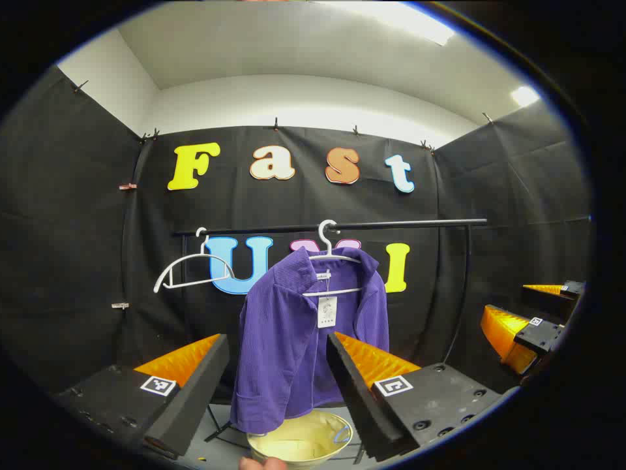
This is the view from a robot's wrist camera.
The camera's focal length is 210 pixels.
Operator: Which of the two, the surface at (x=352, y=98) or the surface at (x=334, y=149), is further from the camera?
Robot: The surface at (x=352, y=98)
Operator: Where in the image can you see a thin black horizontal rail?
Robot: (x=334, y=227)
